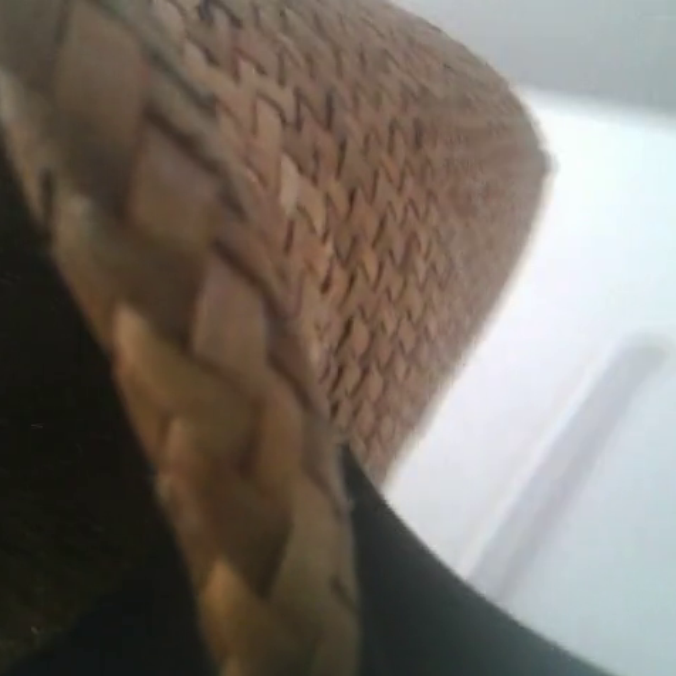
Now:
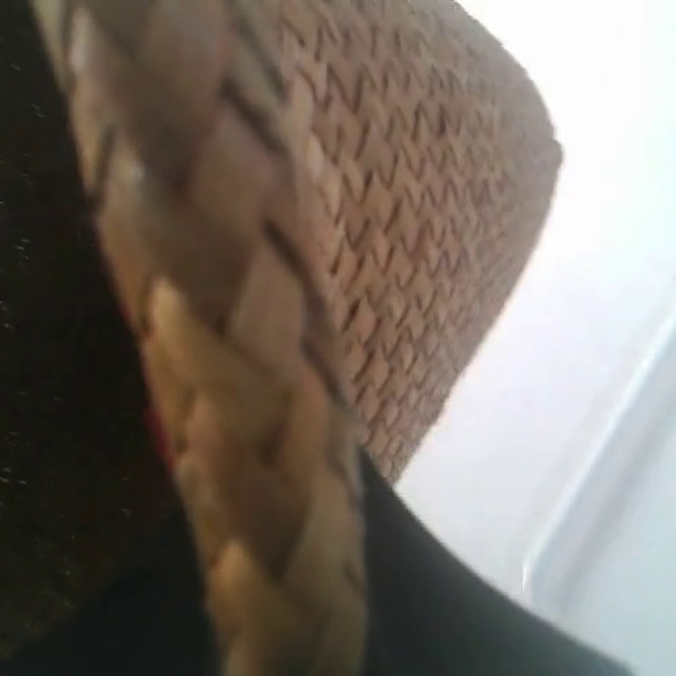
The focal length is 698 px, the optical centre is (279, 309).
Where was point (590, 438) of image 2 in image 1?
[509, 483]
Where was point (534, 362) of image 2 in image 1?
[457, 409]
